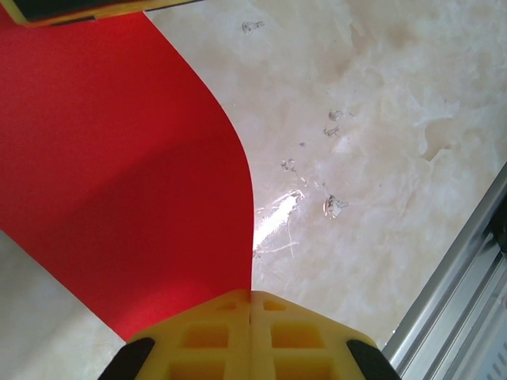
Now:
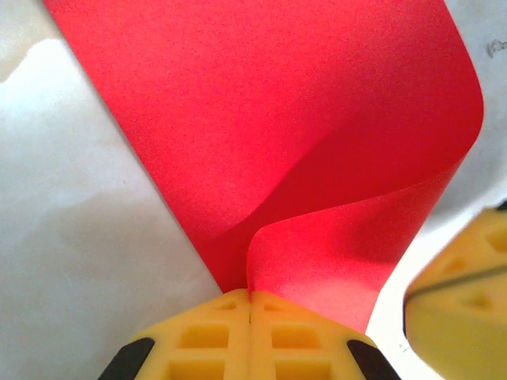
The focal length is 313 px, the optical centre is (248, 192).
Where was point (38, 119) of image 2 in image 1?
out of view
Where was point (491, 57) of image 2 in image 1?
[249, 35]
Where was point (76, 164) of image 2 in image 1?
out of view
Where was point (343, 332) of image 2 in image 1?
on the gripper
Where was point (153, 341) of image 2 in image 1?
on the gripper
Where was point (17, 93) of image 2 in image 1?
out of view
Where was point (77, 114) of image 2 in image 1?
out of view
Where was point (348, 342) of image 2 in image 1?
on the gripper
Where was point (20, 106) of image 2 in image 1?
out of view
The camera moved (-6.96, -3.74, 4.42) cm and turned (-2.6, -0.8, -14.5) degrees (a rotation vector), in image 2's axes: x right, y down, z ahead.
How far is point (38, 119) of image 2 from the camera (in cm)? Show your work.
Same point in image 1: out of view, so can't triangulate
Depth by eye ≈ 6.8 cm
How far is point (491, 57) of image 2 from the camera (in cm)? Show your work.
Same point in image 1: (249, 35)
Lens distortion: small
Without the rotation = (249, 35) rotated by (2.6, 0.8, 14.5) degrees = (295, 23)
Shift in x = 295 − 491 = -196 px
Pixels from centre = 295 − 248 = 47 px
Depth = (focal length × move right − pixels from centre × move ahead) ÷ shift = (313 × (-6.96) − 47 × 4.42) ÷ (-196) = (-2178.48 − 207.74) ÷ (-196) = -2386.22 ÷ (-196) = 12.2 cm
